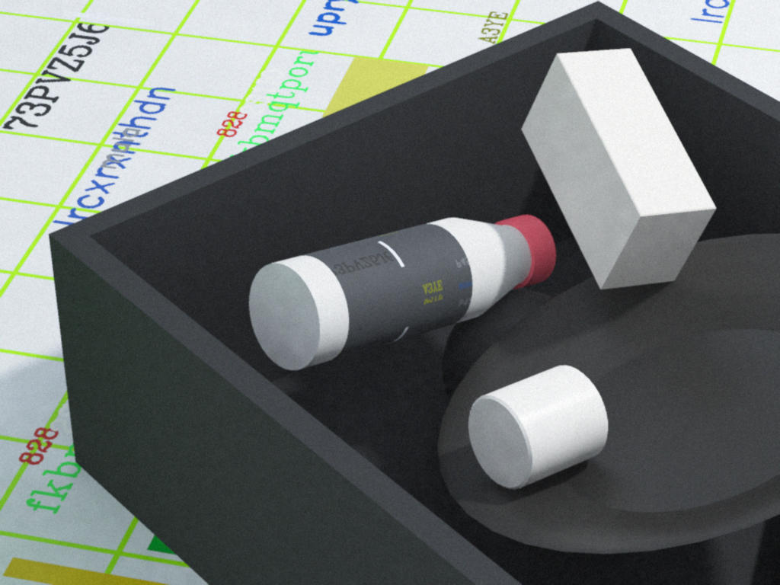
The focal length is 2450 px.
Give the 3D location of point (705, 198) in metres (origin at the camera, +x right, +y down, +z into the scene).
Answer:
(0.127, -0.038, 0.990)

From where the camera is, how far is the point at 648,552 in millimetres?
1005

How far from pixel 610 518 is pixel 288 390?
0.739 ft

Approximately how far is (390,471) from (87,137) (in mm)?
318

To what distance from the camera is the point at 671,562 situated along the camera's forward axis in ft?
3.28

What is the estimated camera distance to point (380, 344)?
0.99m

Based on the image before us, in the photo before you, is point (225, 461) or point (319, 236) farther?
point (319, 236)

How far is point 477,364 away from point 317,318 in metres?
0.09

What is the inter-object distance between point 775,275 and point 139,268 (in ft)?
0.86

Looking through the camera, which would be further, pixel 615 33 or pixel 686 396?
pixel 615 33

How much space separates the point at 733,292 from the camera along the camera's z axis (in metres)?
1.01

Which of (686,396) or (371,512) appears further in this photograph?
(686,396)

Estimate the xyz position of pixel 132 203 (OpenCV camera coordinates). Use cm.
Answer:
(-10.6, -3.7, 100.9)

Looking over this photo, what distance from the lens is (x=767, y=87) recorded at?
1.30 metres

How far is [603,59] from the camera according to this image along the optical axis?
3.364 feet

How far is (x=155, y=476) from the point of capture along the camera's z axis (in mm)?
999

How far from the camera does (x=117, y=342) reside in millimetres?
978
